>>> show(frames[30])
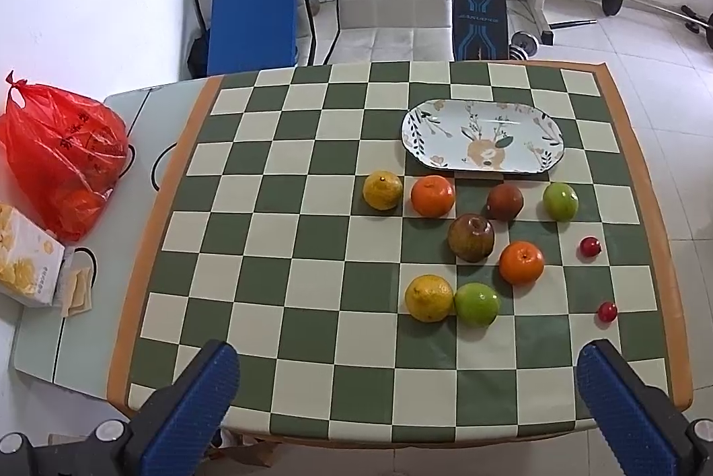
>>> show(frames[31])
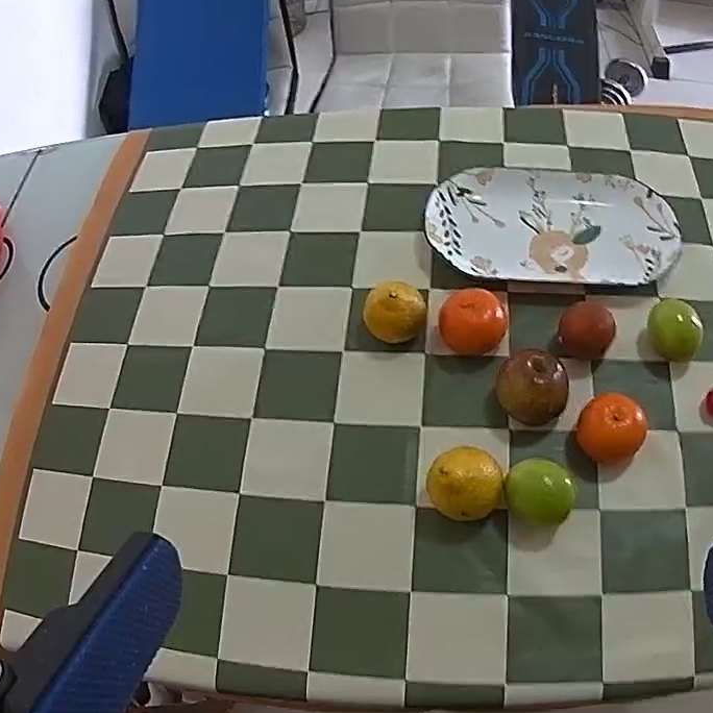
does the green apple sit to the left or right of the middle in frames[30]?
right
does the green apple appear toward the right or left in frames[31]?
right
